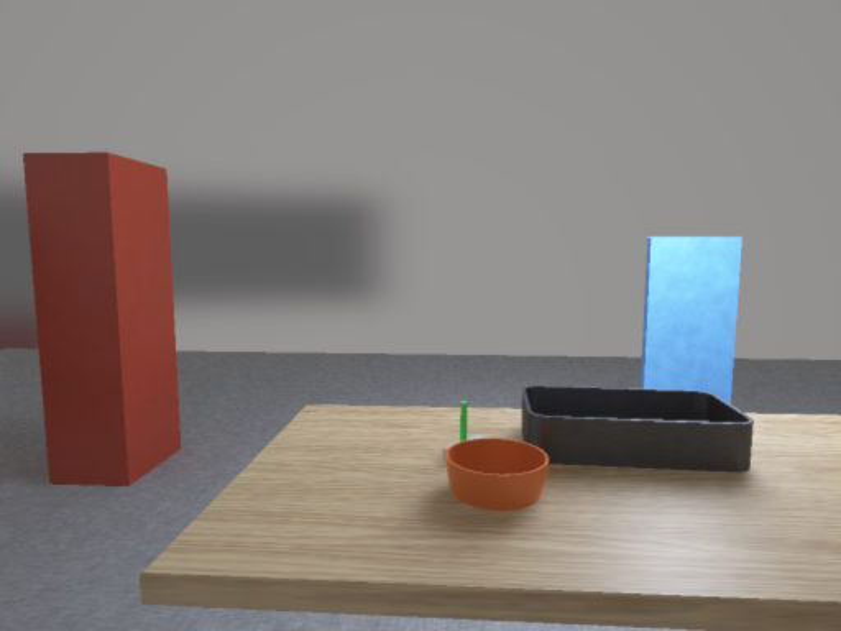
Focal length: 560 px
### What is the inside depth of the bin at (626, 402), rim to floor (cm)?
5.8 cm

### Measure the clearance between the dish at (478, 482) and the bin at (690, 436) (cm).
5.1 cm

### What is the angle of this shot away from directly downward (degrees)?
83 deg

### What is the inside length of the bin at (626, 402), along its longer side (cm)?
27.7 cm

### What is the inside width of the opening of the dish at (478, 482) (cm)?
11.3 cm

